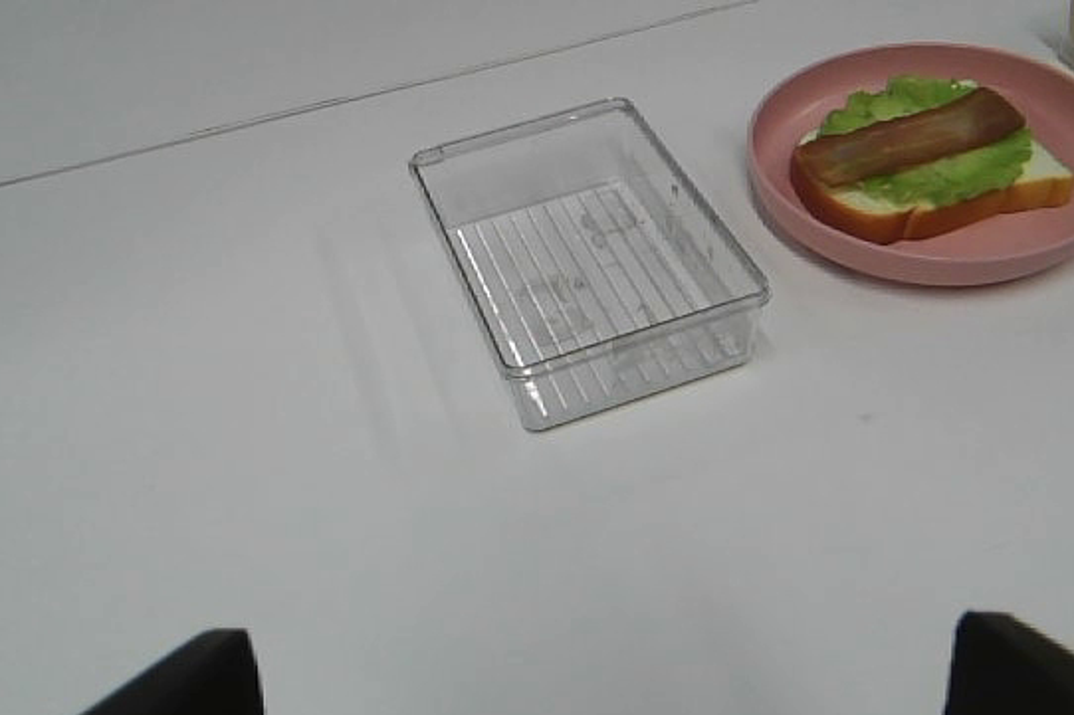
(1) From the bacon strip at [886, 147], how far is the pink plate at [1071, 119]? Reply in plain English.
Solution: 121 millimetres
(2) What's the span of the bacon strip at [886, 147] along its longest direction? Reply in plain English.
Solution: 126 millimetres, roughly.
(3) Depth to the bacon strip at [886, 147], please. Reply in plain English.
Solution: 547 millimetres or so.
